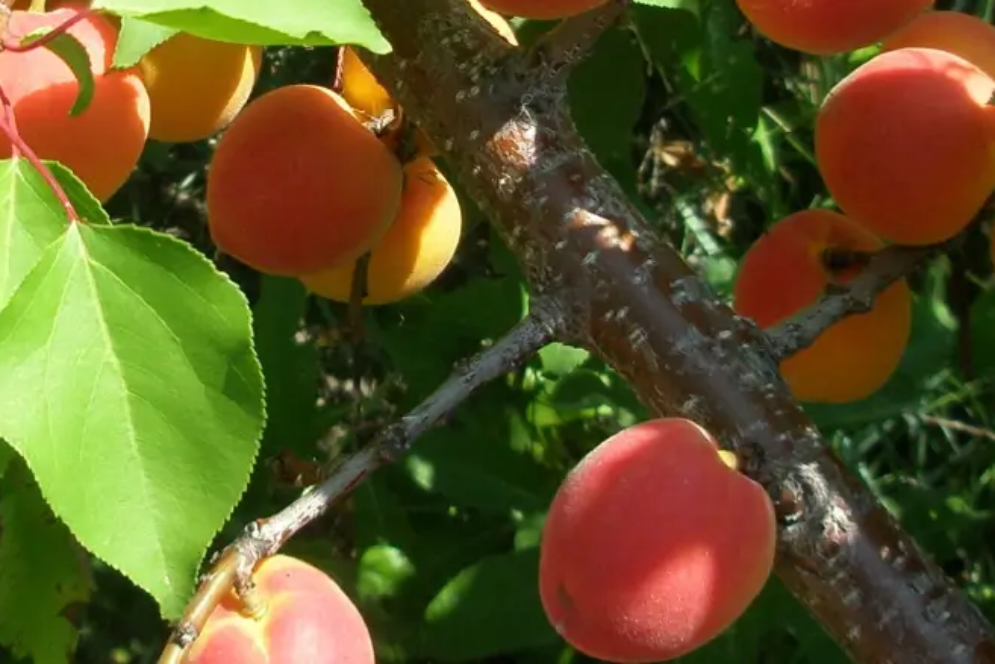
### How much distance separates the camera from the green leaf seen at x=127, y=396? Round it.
41 centimetres

